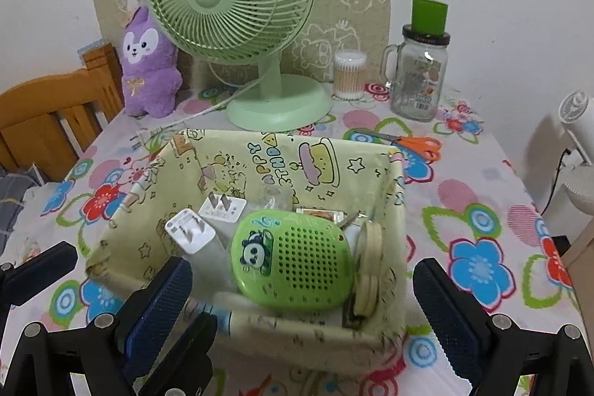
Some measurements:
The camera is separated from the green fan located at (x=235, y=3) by 9.9 in.
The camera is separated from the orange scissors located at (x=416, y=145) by 14.8 in.
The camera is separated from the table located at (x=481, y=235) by 10.3 in.
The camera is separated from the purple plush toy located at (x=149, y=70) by 16.6 in.
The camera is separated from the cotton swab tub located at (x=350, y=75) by 17.4 in.
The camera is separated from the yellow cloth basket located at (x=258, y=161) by 9.7 in.
